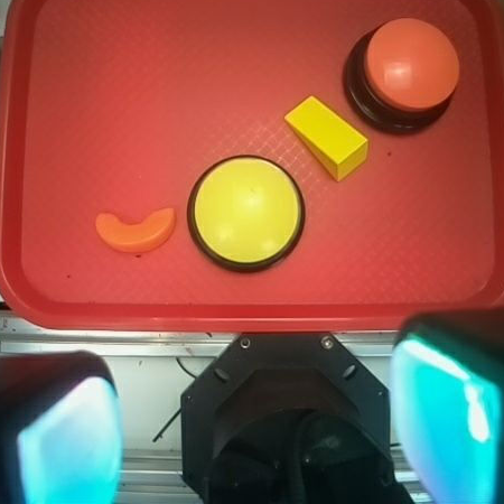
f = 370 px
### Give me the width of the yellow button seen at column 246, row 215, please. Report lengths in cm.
7.9cm or so.

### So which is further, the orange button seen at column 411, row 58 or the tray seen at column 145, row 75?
My answer is the tray.

